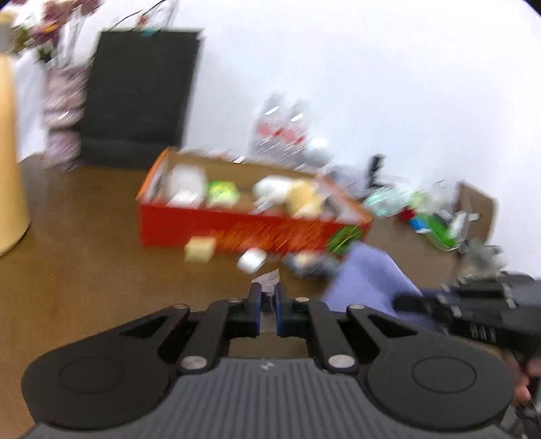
Sliding the plush toy over to the white case located at (252, 261) would move it in the image in this vertical direction: down.
From the camera's view, relative to the tan block located at (200, 249), the plush toy is on the right.
the depth move for the plush toy to reach the white case located at (252, 261), relative to the camera, is closer
the depth move for the red cardboard box located at (237, 230) to reach the plush toy, relative to the camera, is farther
Pushing the tan block located at (200, 249) to the plush toy moves it, in depth from the camera, farther
